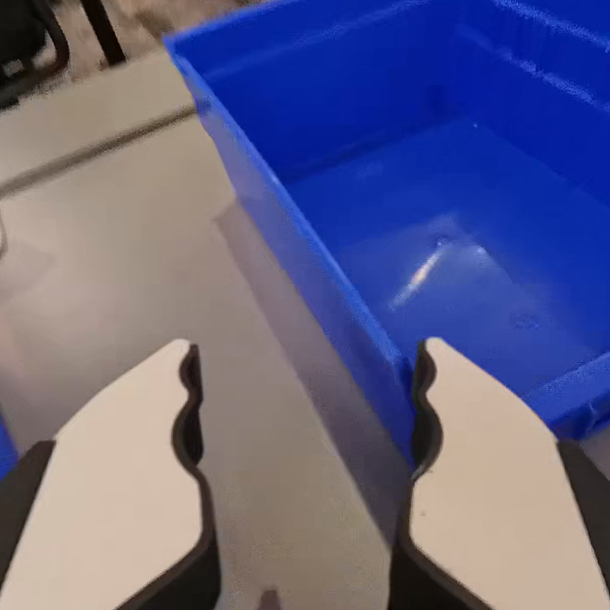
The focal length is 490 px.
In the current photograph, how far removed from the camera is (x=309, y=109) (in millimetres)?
368

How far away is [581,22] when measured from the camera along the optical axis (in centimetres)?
29.3

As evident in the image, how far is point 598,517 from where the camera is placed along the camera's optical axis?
71 millimetres

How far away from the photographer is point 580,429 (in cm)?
17.8

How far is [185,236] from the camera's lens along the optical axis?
1.185ft

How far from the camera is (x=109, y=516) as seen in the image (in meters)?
0.07

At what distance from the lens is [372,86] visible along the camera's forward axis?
37.8 centimetres

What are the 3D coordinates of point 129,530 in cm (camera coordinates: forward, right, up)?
(6.9, -2.6, -3.4)

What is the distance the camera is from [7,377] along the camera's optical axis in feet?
0.96

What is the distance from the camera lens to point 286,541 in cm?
19.8

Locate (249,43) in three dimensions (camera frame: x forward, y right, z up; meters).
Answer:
(0.333, -0.034, 0.157)

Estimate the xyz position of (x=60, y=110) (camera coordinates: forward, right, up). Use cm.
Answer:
(54.9, -25.3, 19.4)
